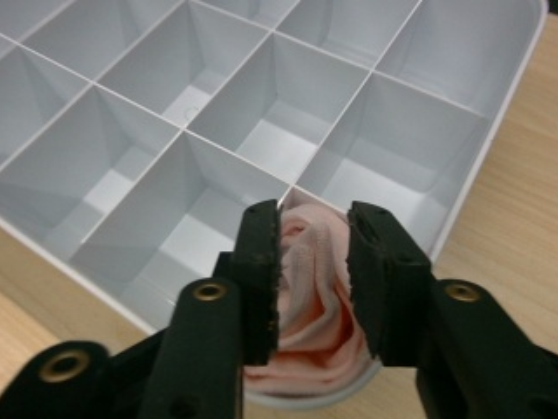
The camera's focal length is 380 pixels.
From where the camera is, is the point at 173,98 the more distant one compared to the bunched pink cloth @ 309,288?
Yep
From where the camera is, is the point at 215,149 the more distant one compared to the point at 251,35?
Nope
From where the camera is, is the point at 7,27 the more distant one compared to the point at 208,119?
Yep
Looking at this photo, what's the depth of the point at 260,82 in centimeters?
22.7
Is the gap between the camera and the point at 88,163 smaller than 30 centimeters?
Yep
